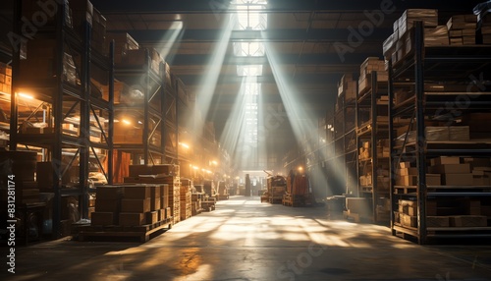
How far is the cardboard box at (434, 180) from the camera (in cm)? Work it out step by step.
Edges: (425, 179), (441, 179)
True size ≈ 32.4 cm
Apparent size = 441 - 425 = 16 px
Focal length ≈ 410 px
Distance from the camera = focal length * true size / apparent size = 410 * 32.4 / 16 = 830.2 cm
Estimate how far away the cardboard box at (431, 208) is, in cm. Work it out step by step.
Edges: (431, 201), (431, 215)
True size ≈ 32.3 cm
Apparent size = 215 - 201 = 14 px
Distance from the camera = focal length * true size / apparent size = 410 * 32.3 / 14 = 945.9 cm
